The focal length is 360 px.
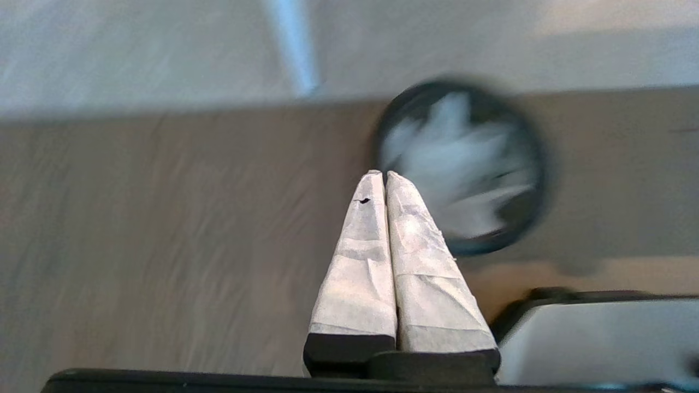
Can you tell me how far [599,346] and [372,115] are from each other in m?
0.546

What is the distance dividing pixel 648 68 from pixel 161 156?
1061mm

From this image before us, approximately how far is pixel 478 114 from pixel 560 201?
0.398 meters

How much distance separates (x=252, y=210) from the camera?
720 millimetres

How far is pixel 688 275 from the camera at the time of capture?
67.8 cm

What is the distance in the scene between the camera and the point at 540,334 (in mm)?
431

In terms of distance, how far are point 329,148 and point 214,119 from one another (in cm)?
25.6

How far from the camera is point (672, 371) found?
0.423 meters

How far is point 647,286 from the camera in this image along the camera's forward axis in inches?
26.65

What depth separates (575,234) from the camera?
700mm

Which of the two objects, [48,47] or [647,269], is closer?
[647,269]

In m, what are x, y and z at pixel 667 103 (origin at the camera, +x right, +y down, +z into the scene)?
(0.677, -0.210, 0.742)

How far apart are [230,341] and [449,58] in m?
0.740

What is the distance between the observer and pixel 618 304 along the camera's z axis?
430 mm

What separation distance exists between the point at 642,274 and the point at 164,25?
1.139m

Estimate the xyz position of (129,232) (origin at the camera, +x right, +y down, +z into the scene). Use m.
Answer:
(-0.444, 0.059, 0.718)

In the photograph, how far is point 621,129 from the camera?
735mm

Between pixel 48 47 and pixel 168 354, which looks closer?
pixel 168 354

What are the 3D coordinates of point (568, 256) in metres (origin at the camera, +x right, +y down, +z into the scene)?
(0.436, 0.105, 0.693)

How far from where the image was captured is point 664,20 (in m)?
0.779
